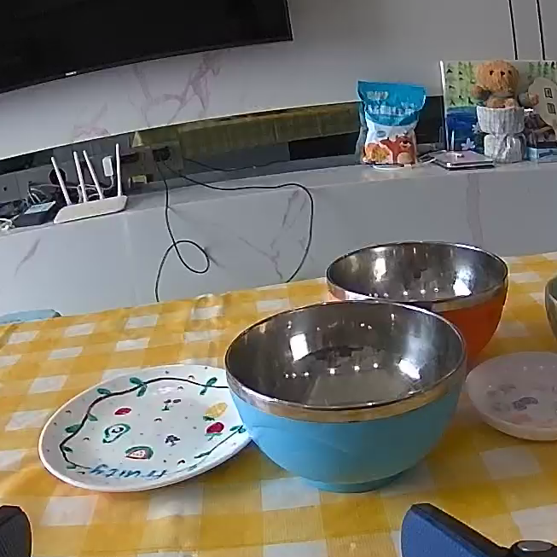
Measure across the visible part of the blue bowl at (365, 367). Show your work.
Real size ≈ 10.7 cm
Opposite edges: (241, 419), (464, 371)
Size in pixels = sqrt((464 - 241)^2 + (419 - 371)^2) = 228 px
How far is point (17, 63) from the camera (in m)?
1.540
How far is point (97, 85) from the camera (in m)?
1.645
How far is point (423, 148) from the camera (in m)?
1.706
